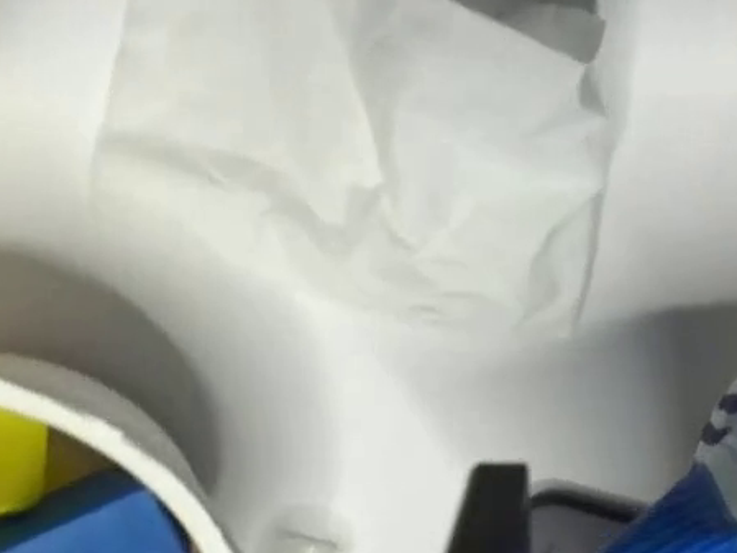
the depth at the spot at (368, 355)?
~37.1cm
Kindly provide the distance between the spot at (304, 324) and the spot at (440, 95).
~9.7cm
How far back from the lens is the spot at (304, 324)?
~36.9cm
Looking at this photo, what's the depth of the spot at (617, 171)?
~33.9cm
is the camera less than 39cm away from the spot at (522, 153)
yes
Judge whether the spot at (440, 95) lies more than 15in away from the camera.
no
